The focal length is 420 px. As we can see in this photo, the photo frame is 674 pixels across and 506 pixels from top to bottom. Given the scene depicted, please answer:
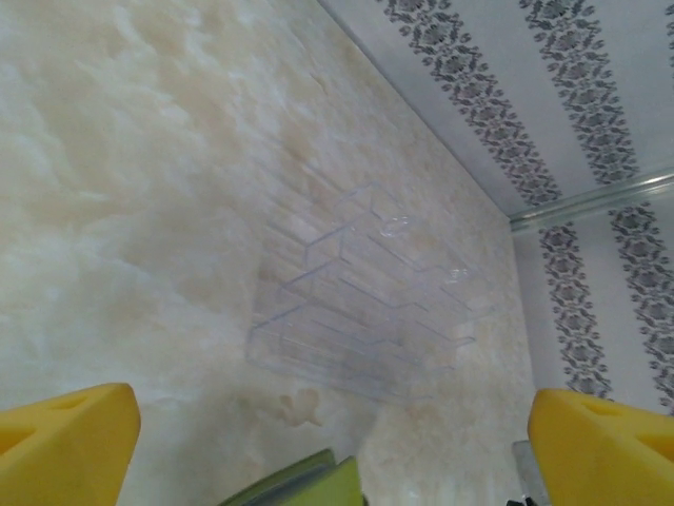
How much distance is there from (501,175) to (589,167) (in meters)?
0.156

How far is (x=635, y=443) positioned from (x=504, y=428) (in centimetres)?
58.6

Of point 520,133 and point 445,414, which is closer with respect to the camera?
point 445,414

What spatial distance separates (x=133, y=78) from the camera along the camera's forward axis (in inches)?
9.96

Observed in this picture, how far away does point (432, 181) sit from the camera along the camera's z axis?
59.0 cm

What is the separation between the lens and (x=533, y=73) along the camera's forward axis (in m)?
0.587

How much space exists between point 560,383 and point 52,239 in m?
0.841

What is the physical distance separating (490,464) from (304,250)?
15.13 inches

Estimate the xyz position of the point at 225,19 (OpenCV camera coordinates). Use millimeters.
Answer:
(-84, -192, 333)

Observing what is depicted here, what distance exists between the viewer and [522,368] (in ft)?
2.300

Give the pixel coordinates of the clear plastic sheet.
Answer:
(362, 306)

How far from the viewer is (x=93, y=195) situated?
21.8 centimetres

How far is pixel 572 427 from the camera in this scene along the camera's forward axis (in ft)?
0.258

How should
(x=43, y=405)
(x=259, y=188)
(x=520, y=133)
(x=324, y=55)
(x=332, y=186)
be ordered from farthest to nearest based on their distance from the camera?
(x=520, y=133) > (x=324, y=55) > (x=332, y=186) > (x=259, y=188) > (x=43, y=405)

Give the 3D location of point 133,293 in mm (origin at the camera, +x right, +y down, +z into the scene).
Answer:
(-106, 20, 222)

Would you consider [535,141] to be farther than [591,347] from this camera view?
No

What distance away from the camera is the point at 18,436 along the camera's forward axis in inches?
2.78

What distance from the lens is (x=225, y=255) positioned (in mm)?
276
